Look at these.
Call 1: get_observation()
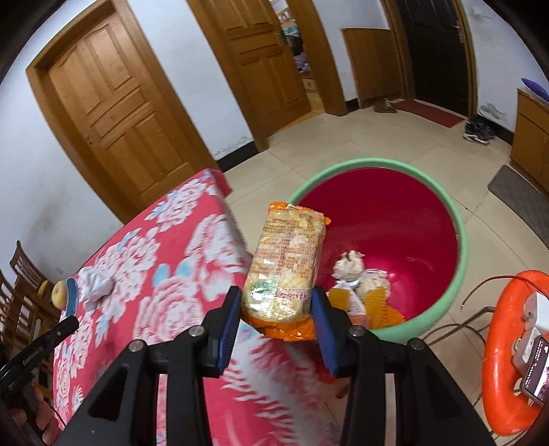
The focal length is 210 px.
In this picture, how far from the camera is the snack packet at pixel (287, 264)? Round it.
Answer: about 12cm
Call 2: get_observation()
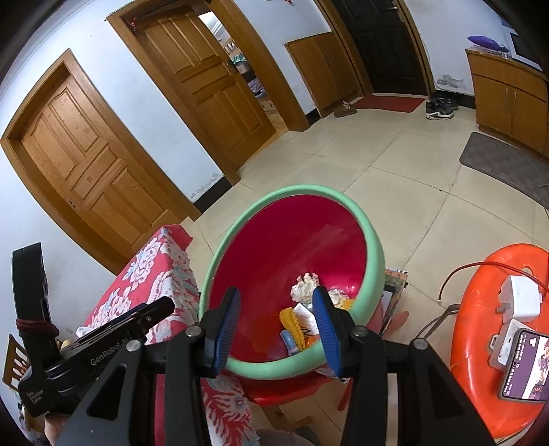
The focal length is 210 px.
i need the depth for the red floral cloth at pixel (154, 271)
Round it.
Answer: about 33cm
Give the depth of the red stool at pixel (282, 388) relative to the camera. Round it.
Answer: about 22cm
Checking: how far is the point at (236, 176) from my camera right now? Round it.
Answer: about 174cm
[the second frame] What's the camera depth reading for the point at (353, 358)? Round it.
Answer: about 6cm
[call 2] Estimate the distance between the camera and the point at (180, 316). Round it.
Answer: about 24cm
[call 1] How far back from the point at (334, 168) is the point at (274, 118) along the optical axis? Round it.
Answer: about 152cm
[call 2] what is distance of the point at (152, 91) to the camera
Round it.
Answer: about 106cm
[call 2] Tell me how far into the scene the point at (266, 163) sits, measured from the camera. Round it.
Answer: about 172cm
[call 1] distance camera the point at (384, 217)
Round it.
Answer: about 32cm
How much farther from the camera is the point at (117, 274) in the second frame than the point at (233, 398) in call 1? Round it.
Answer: 135cm
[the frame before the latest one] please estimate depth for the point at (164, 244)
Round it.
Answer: about 29cm
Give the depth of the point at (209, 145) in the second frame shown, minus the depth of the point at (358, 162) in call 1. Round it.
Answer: 123cm
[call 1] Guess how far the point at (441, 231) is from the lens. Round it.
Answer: about 20cm
